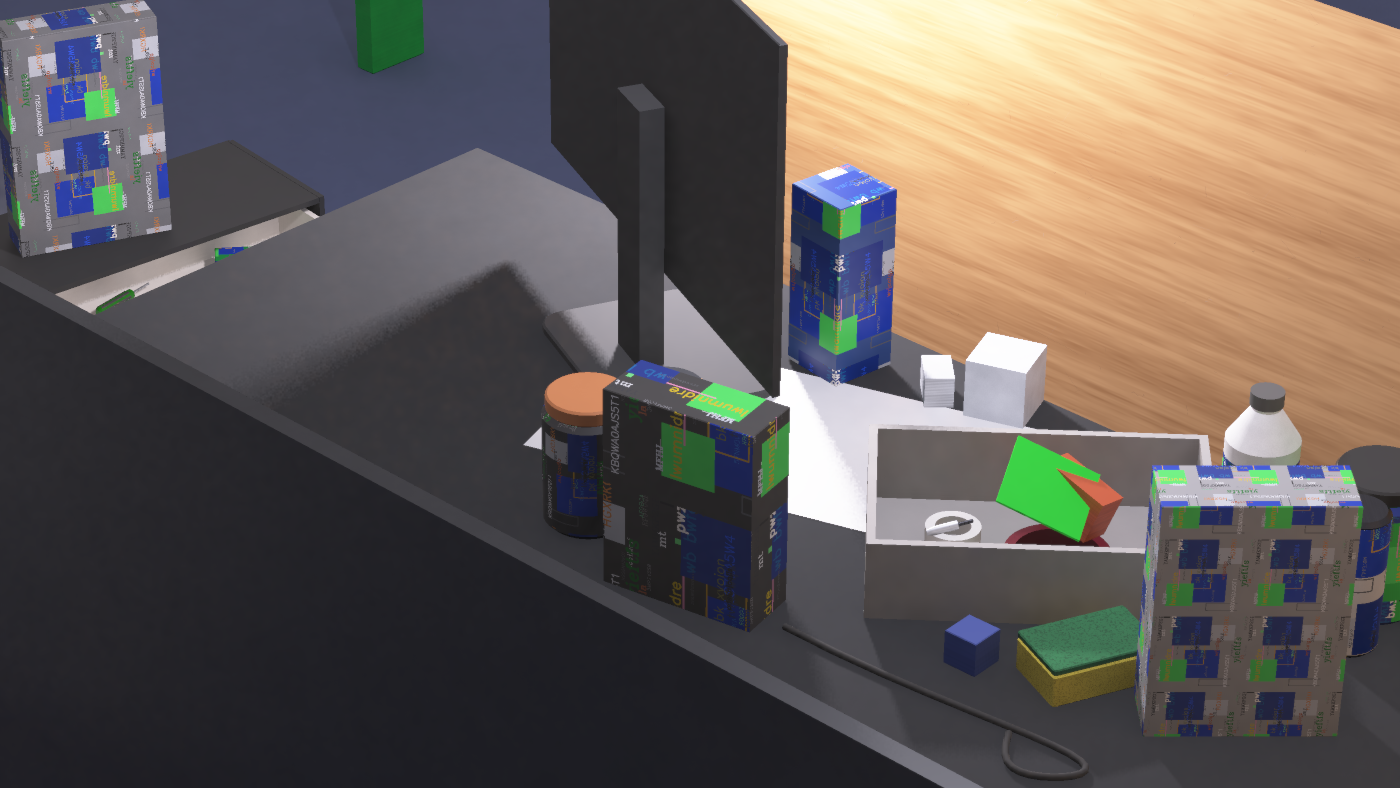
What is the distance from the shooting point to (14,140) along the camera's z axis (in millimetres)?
4566

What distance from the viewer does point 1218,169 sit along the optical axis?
366.7 centimetres

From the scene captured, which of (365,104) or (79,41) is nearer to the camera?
(79,41)

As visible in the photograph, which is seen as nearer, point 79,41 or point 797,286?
point 797,286

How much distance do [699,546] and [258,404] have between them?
40.6 centimetres

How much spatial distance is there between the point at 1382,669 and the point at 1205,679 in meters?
0.200

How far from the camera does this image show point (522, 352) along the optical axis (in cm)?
351.9

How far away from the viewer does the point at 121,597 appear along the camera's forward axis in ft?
11.172

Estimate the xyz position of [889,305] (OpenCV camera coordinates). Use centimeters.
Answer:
(18.0, -8.4, 346.7)

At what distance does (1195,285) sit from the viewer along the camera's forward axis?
374.5cm

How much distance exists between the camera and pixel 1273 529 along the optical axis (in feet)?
9.436

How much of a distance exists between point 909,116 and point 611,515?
3.137ft

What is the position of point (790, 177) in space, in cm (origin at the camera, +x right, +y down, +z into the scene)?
(10.2, -24.3, 410.9)

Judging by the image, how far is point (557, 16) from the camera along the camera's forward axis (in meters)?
3.582

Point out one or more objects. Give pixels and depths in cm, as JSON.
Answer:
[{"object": "box", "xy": [1246, 599], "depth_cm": 290.9}]

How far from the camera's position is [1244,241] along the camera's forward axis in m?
3.678

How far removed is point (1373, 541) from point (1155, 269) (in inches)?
31.69

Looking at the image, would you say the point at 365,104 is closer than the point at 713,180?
No
